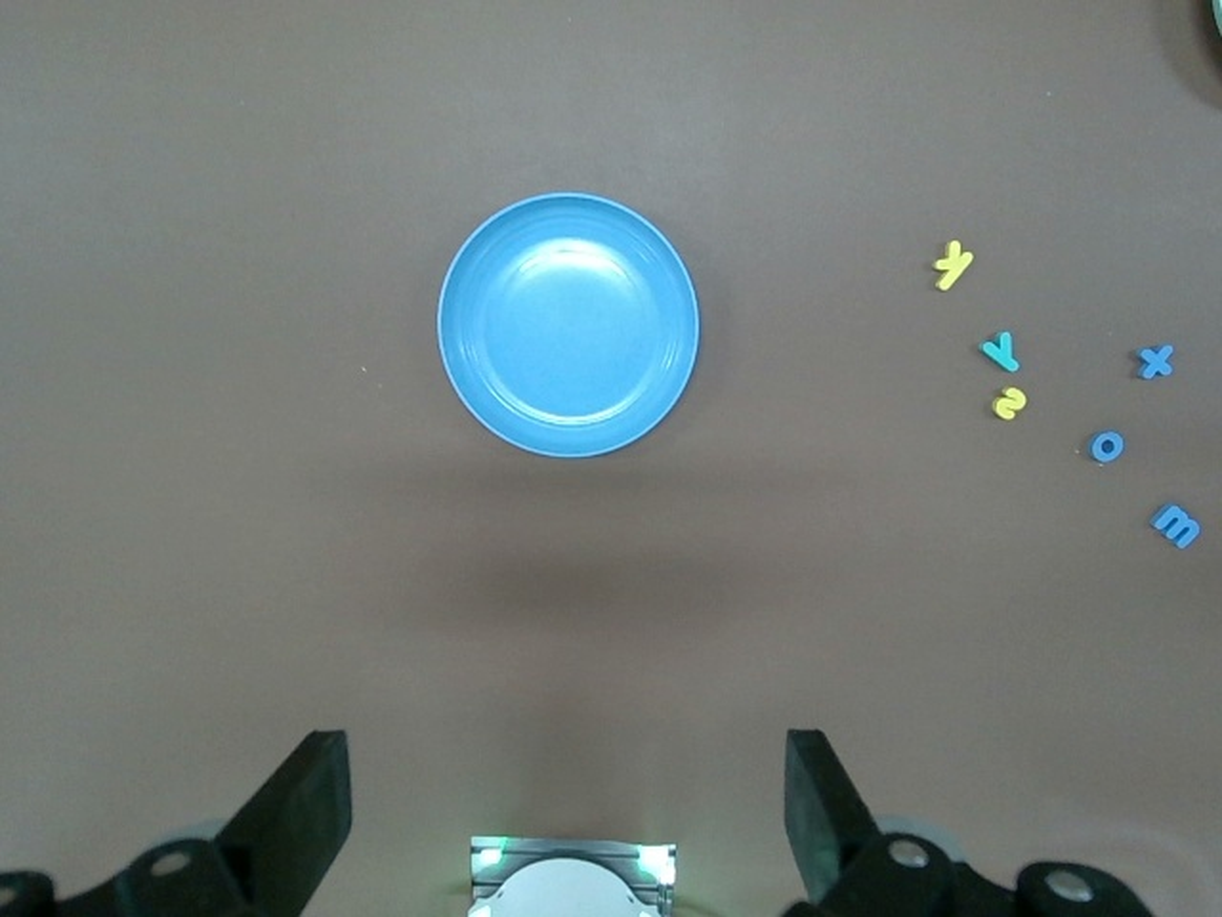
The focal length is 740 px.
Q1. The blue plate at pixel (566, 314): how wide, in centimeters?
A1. 19.5 cm.

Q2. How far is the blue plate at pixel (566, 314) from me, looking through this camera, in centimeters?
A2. 57.3 cm.

